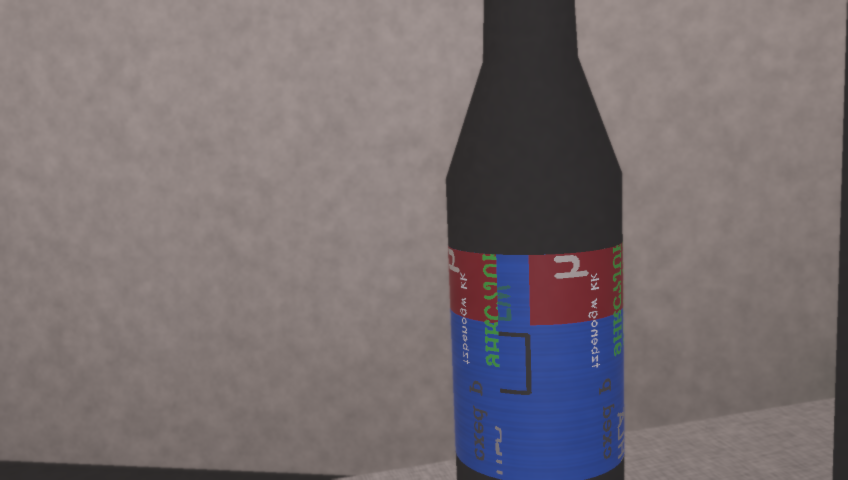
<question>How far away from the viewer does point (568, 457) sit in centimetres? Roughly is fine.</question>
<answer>Close to 25cm.</answer>
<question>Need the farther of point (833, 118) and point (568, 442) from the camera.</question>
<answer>It would be point (833, 118).</answer>
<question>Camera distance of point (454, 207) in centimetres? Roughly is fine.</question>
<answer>Depth: 26cm.</answer>
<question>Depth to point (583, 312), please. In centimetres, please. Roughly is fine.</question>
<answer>Close to 25cm.</answer>
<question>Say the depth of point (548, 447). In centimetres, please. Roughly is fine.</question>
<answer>25cm from the camera.</answer>
